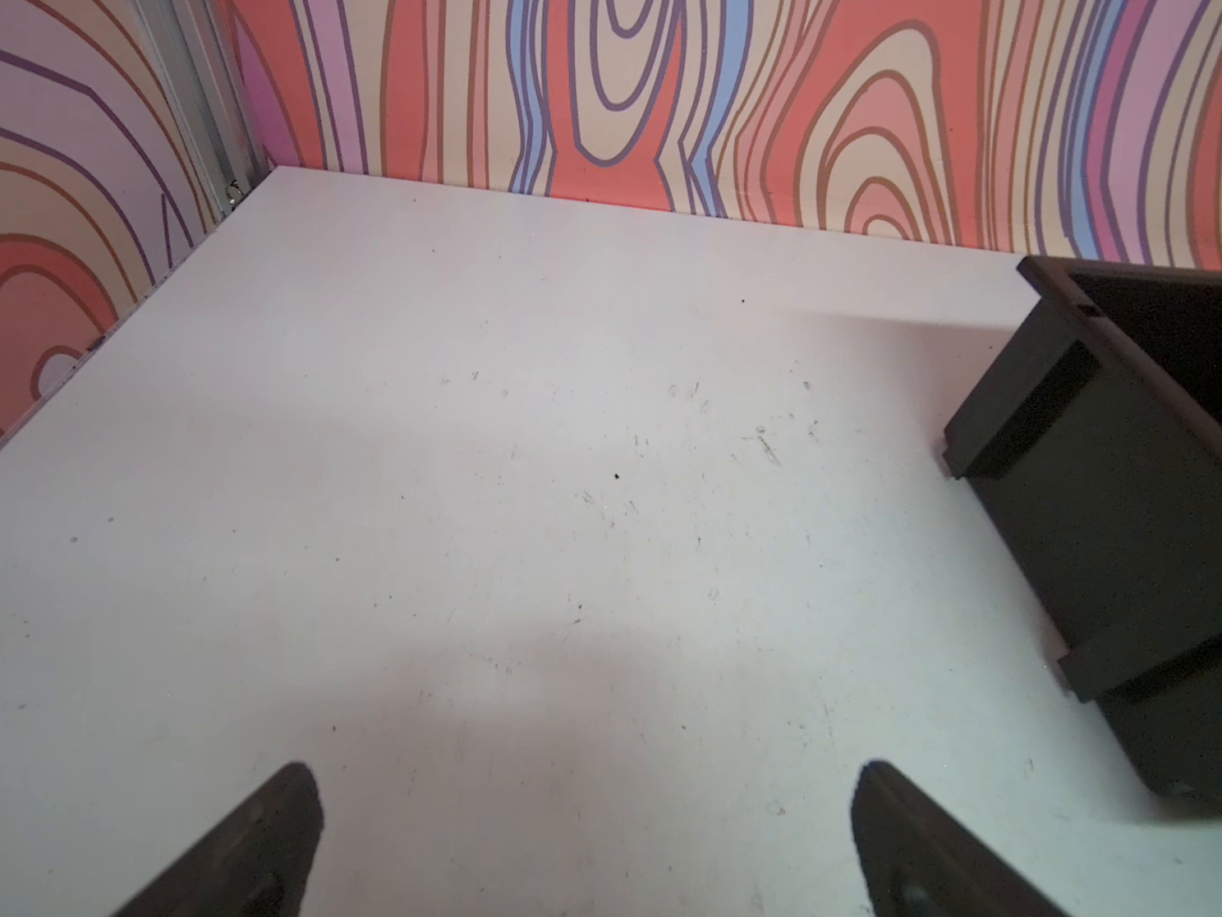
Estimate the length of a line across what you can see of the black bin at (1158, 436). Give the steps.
Actual span ≈ 17.1 cm
Opposite edges: (1156, 269), (1156, 790)
Span in the image = 790 − 269 = 521 px
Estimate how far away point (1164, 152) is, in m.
0.37
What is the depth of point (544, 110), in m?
0.38
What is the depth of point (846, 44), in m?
0.35
